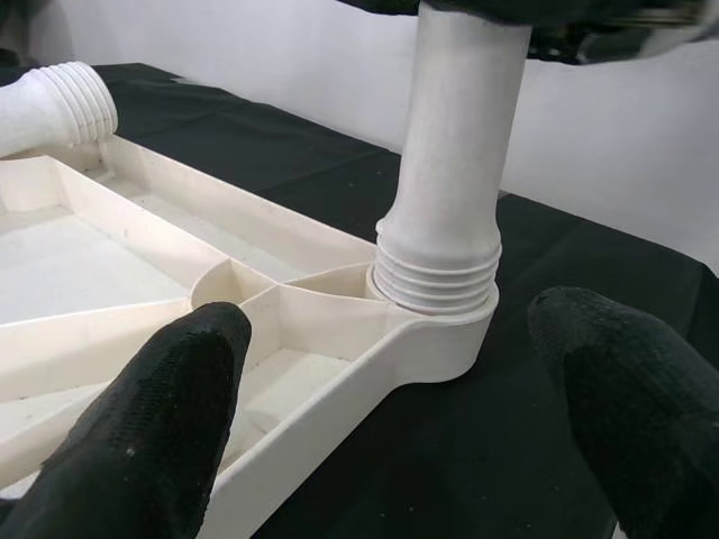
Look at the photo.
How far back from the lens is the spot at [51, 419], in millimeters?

136 millimeters.

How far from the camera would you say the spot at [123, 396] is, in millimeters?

64 millimeters.

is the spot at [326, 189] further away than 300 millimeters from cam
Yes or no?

Yes.

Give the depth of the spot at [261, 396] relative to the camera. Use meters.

0.190 meters.

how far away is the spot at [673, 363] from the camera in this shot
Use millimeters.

65 millimeters.

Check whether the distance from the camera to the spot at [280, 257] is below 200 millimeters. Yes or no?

No.

